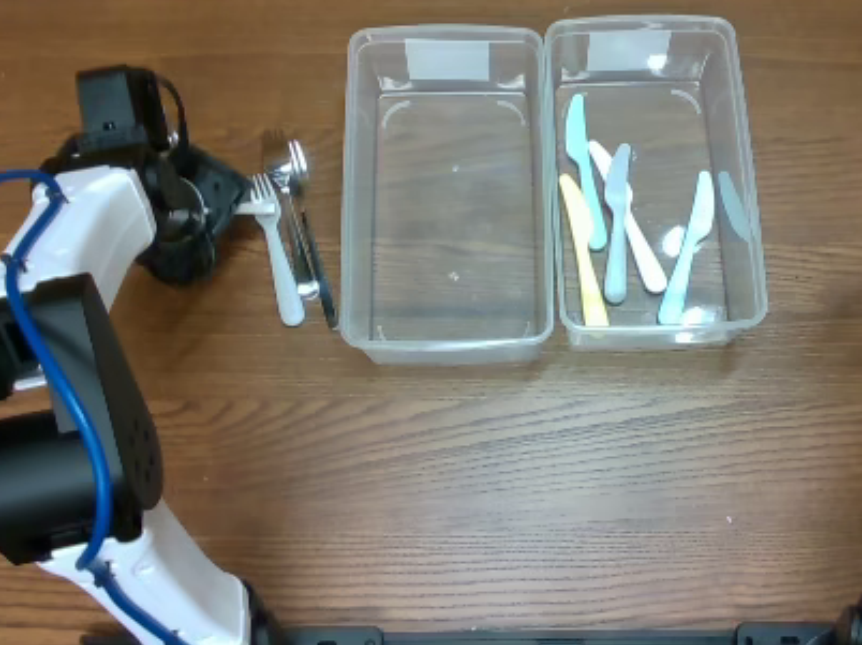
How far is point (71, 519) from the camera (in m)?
0.483
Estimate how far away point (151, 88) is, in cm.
75.4
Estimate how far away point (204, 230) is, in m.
0.833
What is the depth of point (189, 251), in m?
0.840
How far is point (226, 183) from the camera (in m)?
0.844
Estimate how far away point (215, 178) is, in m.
0.844
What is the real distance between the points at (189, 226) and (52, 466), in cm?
35.6
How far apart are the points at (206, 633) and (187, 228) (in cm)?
32.8
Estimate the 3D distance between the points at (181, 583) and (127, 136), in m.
0.330
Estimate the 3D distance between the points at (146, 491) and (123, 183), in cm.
22.4
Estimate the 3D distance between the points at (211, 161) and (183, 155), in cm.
2.7
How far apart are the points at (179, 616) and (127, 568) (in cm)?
7.4
